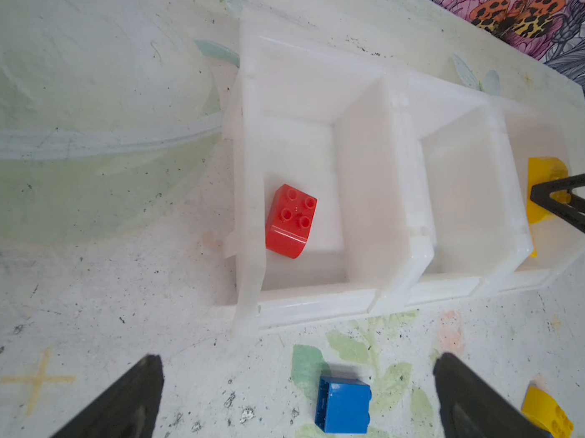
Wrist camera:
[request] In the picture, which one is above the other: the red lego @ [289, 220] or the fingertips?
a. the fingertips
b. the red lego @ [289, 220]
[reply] b
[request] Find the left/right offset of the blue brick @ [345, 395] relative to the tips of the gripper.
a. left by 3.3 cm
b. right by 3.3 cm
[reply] b
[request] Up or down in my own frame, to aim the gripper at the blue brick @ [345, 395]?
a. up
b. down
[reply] b
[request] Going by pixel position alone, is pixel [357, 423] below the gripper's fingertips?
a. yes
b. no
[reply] a
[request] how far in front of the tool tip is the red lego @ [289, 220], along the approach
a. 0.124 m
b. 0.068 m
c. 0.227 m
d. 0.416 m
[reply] a
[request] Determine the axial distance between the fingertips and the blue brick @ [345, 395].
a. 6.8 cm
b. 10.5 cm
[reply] a
